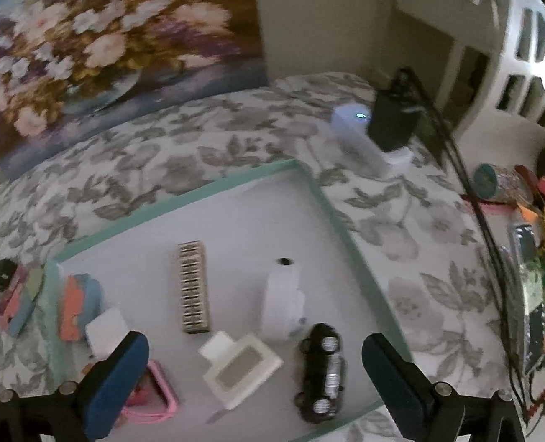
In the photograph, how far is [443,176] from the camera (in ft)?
0.95

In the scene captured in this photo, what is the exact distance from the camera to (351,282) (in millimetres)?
211

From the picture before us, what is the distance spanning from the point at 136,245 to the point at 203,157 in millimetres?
135

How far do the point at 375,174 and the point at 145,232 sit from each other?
10.37 inches

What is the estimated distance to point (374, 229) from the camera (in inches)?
9.62

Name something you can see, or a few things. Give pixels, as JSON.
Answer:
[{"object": "tray", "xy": [348, 231]}]

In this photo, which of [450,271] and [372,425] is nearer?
[372,425]

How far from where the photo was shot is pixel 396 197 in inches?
10.50

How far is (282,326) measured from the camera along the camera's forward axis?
0.518ft

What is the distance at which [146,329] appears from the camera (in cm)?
19.0

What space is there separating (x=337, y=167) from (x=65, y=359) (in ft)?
1.17

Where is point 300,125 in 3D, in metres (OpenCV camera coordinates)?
(0.039, -0.131, 0.333)

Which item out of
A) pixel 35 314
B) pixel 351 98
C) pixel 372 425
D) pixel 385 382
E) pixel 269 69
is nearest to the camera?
pixel 385 382

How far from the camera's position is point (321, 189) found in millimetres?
231

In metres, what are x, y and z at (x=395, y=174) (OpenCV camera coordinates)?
(0.146, -0.059, 0.281)

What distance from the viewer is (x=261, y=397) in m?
0.16

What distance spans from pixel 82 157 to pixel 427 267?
0.51 metres

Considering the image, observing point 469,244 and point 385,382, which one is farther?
point 469,244
